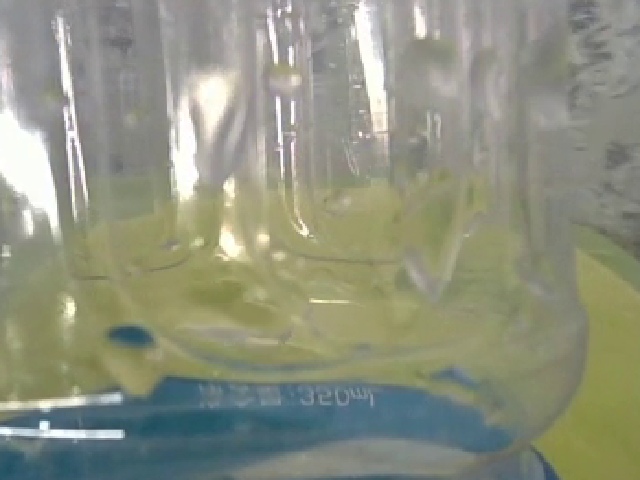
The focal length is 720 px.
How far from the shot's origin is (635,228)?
32.2 cm

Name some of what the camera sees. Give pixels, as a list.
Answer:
- blue-labelled bottle (182,324)

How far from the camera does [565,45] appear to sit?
300 mm

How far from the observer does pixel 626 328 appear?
0.883ft

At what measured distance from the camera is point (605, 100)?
30.3 centimetres

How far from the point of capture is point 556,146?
1.053 feet
